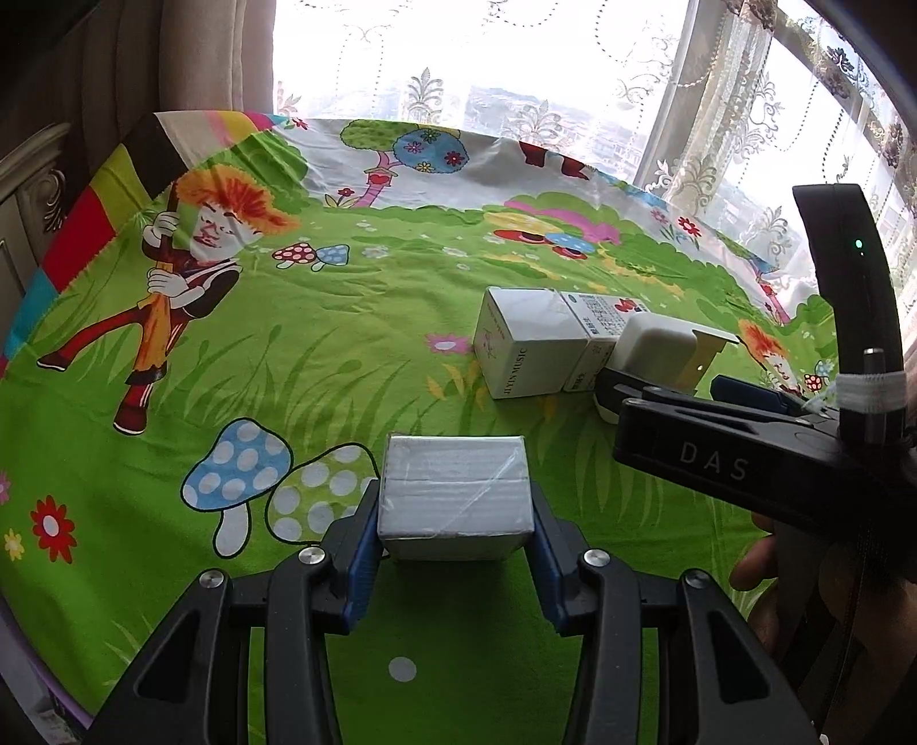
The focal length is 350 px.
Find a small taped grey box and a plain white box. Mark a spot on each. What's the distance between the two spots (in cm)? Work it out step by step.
Small taped grey box: pixel (453, 497), depth ≈ 9.8 cm
Plain white box: pixel (530, 340), depth ≈ 14.8 cm
Difference across the image ≈ 6.2 cm
Depth difference = 14.8 - 9.8 = 5.0 cm
Straight-line distance = √(difference across the image² + depth difference²) = √(6.2² + 5.0²) = 8.0 cm
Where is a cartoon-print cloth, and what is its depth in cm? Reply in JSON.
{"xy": [256, 295], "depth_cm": 20.5}
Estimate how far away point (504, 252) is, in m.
0.29
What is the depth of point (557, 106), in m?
0.37
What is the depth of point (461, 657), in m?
0.10
